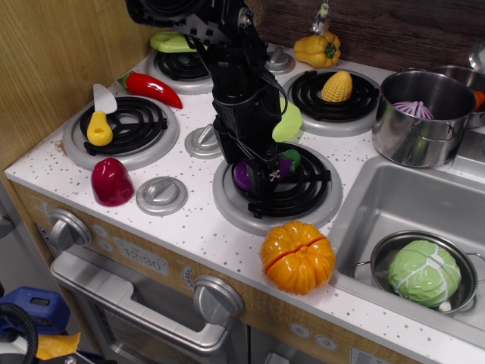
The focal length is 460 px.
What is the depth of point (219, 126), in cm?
45.3
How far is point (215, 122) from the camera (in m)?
0.456
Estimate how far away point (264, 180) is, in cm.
44.3
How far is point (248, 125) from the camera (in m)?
0.409
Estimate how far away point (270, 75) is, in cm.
39.7
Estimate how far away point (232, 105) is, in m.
0.382
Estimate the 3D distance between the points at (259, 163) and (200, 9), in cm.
16.1
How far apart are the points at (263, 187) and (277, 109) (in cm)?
7.9
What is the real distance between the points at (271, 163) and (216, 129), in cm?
8.2
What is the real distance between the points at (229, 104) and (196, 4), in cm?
12.5
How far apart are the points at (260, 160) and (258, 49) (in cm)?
9.6
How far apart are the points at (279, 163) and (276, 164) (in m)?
0.003
